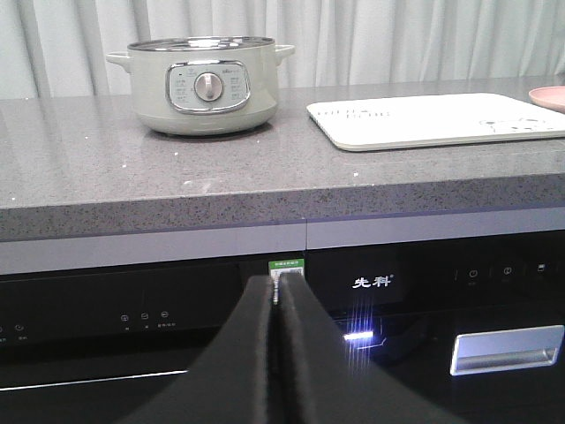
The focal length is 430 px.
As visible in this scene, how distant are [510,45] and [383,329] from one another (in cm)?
87.1

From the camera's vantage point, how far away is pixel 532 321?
2.024ft

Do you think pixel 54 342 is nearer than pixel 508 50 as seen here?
Yes

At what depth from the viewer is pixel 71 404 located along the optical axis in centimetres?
57.4

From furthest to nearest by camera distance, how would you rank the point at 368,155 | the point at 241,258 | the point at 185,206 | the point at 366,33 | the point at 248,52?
the point at 366,33, the point at 248,52, the point at 368,155, the point at 241,258, the point at 185,206

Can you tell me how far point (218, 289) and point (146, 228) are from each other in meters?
0.121

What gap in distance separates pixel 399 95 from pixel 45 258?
0.742 metres

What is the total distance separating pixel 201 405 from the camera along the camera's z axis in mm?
62

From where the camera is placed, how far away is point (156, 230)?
502 mm

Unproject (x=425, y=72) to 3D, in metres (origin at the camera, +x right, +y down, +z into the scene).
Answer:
(0.382, -0.300, 1.094)

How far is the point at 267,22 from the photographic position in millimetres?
1013

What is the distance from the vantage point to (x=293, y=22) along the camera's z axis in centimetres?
103.8

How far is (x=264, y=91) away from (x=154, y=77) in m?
0.163

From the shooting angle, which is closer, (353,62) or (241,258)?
(241,258)

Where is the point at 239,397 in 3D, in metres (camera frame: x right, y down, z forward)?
(-0.005, 0.030, 0.064)

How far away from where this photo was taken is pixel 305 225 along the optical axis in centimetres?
52.1

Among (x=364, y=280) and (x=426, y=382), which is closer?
(x=364, y=280)

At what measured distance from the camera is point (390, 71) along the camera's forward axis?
109.5 centimetres

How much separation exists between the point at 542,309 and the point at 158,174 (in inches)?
21.67

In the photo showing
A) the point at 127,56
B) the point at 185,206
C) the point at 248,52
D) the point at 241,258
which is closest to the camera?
the point at 185,206

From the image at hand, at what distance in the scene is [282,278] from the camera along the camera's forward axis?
4.43 inches

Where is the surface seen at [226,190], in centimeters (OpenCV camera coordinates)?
(-5.1, -0.3, 49.1)

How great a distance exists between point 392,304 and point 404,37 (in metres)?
0.736
